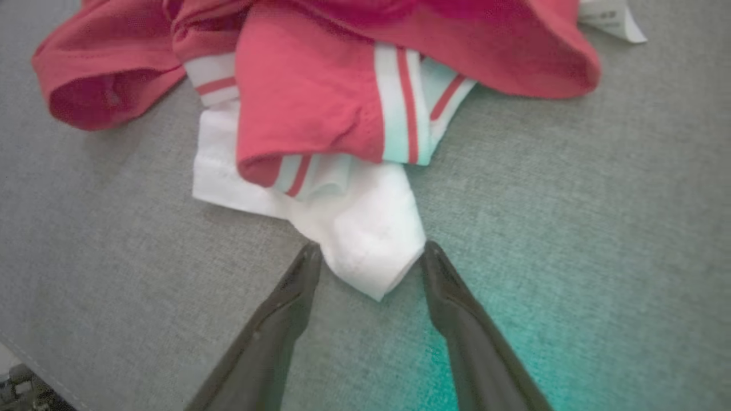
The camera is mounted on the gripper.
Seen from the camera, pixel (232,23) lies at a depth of 11 centimeters.
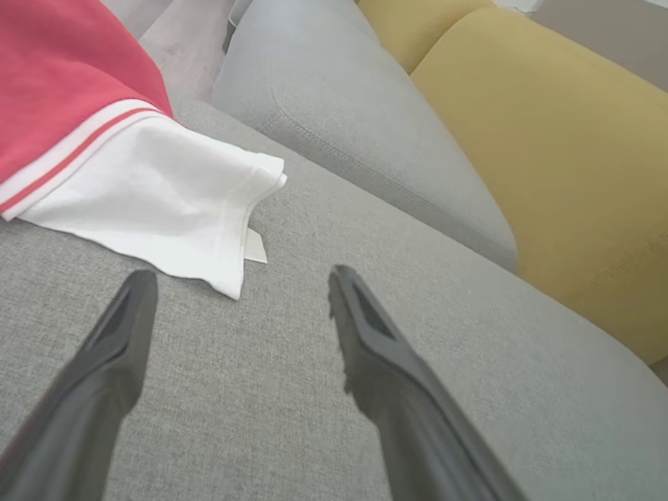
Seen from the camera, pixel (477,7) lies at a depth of 162 centimeters.
